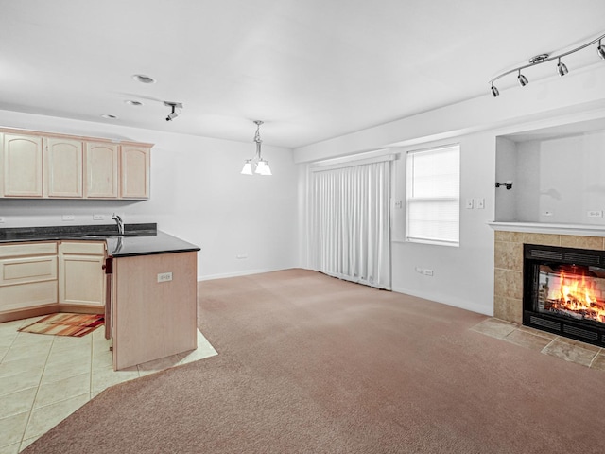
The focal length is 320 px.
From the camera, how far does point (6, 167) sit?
3906 mm

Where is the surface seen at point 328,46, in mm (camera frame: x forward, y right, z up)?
(2488, 201, 1393)

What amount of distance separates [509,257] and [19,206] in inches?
246

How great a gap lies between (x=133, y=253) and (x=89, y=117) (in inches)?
119

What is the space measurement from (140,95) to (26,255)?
2.31 metres

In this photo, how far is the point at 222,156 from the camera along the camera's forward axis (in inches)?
233

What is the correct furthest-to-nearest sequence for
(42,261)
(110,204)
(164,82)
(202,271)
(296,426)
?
(202,271) → (110,204) → (42,261) → (164,82) → (296,426)

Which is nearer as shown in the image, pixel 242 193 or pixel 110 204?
pixel 110 204

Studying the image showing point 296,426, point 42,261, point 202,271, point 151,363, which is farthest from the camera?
point 202,271

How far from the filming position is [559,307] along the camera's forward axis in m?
3.42

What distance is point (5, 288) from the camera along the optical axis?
367 cm

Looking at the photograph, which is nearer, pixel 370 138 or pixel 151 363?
pixel 151 363

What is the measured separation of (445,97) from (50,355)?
185 inches

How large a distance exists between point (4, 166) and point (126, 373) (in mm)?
3191

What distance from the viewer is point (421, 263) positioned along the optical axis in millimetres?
4727

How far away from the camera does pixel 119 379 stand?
248cm

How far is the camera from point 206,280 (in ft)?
18.8

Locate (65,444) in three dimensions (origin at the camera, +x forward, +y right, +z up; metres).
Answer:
(1.79, -1.32, -1.21)

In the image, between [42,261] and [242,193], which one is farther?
[242,193]

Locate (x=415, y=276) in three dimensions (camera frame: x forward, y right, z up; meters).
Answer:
(4.82, 1.69, -0.74)

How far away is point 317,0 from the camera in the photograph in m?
1.92

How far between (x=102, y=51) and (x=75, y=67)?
1.75 feet

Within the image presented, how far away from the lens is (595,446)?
1.79m
